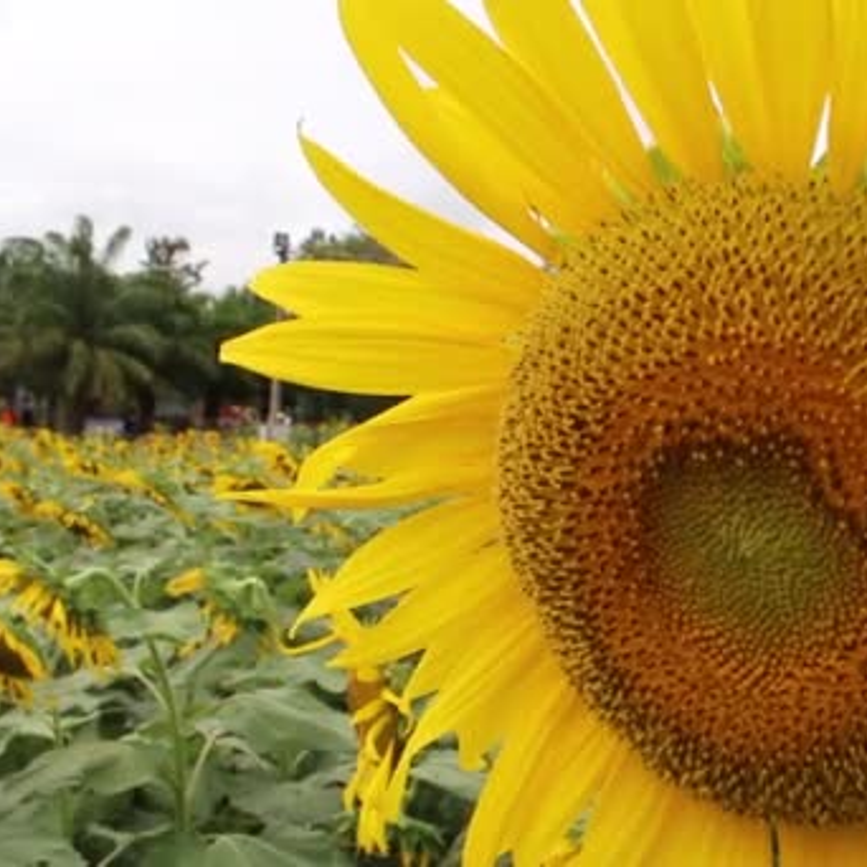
How far off is the green stem at 168,706 from whoever took this picture?
A: 362cm
B: 256cm
C: 513cm
D: 727cm
B

How far off is pixel 718,24 from whoever took this picture?
A: 154cm
B: 295cm
A

How far off is the green leaf at 84,771 from whoever took this picture?
A: 443cm
B: 250cm
B

How far off is pixel 642,295 from whoever took this picture?
A: 156cm
B: 294cm
A

How far off is pixel 417,239 from whoever took this picture?
A: 99cm
B: 166cm
B

How far off is pixel 703,741 from whoever took this picture?
A: 158cm
B: 87cm
A

How far would I have to move to get from the green leaf at 84,771 to the green stem at 168,706 in a straight line?
A: 11cm
B: 19cm
A

What is the true 3D distance from pixel 703,741 to pixel 417,239?
A: 93cm
B: 60cm
C: 39cm
C

